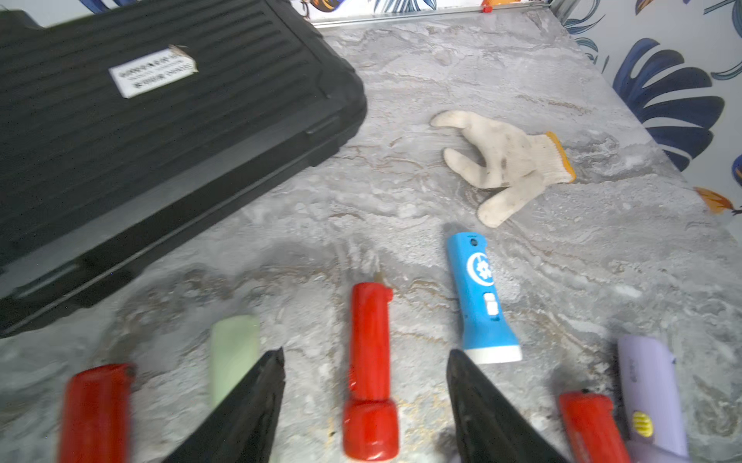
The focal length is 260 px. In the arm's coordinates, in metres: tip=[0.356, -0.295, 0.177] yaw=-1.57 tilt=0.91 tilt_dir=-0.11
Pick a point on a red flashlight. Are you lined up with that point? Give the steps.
Red flashlight: at (370, 340)
Going straight down, the gripper lands at: (341, 354)
Offset right in the image ≈ 0.021 m
Offset up in the image ≈ 0.010 m
Image right, in the arm's axes = (cos(yaw), sin(yaw)) = (cos(-1.57), sin(-1.57)) = (0.001, -1.000)
Image up, in the arm's axes = (-sin(yaw), cos(yaw)) = (1.000, 0.001)
Move = offset right × image right + offset up × image up = 0.021 × (0.001, -1.000) + 0.010 × (1.000, 0.001) = (0.010, -0.021) m
New position = tip + move = (0.356, -0.295) + (0.010, -0.021) = (0.366, -0.316) m
Distance to move = √(0.010² + (-0.021)²) = 0.023 m
Lined up (within 0.02 m)? 0.023 ≥ 0.02, so no
